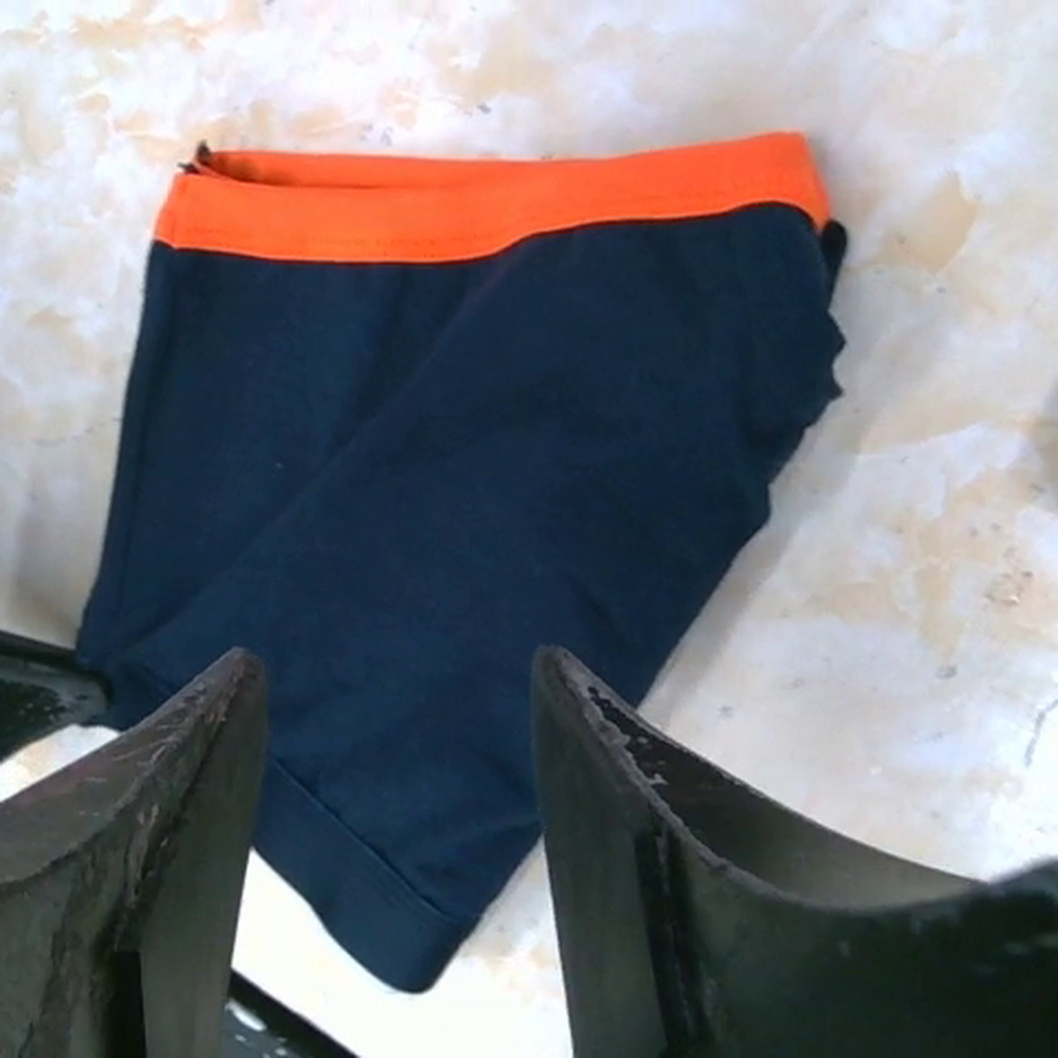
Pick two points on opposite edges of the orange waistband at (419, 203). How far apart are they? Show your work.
Actual span ≈ 17.0 cm
Edge pixels: (161, 212), (824, 189)
Span in the image = √((824 - 161)² + (212 - 189)²) = 663 px
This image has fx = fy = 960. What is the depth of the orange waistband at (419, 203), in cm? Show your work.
Distance = focal length × actual span / span in the image = 960 × 17.0 / 663 = 24.6 cm
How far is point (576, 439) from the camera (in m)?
0.228
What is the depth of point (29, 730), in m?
0.297
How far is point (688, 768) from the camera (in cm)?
9.6
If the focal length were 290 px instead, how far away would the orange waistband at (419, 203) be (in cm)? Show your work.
Distance = focal length × actual span / span in the image = 290 × 17.0 / 663 = 7.4 cm
